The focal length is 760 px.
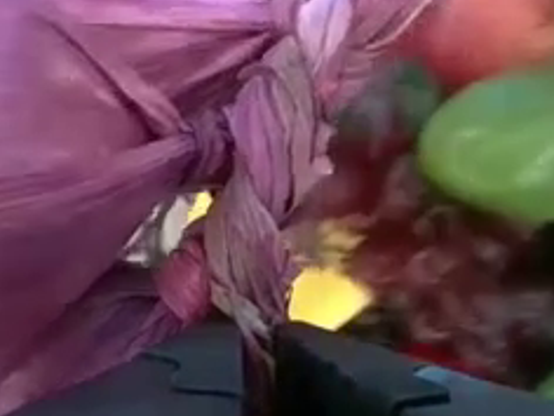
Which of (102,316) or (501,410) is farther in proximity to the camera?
(102,316)

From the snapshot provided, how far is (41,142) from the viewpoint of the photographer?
0.091m

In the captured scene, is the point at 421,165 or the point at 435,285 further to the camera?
the point at 435,285

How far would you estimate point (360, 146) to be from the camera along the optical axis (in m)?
0.205

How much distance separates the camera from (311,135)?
0.112 m

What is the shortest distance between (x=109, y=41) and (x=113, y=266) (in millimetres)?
32

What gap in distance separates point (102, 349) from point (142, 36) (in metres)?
0.044

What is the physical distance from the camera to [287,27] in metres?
0.112

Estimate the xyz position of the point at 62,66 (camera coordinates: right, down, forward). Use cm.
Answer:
(-2.8, -1.8, 9.5)

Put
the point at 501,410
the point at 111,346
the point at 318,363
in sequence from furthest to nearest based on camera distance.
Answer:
the point at 111,346, the point at 318,363, the point at 501,410

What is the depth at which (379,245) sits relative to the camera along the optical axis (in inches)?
8.24

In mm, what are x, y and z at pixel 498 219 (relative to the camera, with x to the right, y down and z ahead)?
(59, 3, 211)

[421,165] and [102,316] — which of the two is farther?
[421,165]

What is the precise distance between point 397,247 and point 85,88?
0.422ft

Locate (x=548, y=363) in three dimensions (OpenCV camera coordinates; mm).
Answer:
(85, 49, 250)

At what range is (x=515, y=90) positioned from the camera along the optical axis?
0.603 feet

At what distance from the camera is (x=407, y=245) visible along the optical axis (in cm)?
20.9

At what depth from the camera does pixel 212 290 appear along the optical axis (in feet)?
0.352

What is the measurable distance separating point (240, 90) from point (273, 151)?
10 mm

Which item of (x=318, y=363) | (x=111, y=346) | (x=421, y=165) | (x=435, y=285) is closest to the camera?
(x=318, y=363)

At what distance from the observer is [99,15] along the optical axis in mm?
103

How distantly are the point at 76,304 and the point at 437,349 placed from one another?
14.0 cm
